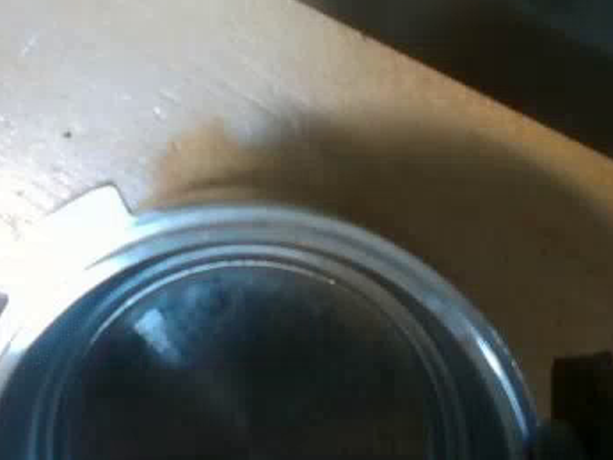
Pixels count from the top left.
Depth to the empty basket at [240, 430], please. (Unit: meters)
Approximately 0.128m.
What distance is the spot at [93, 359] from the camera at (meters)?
Approximately 0.121m.
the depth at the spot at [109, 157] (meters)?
Approximately 0.142m.
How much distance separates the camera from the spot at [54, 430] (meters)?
Approximately 0.117m.
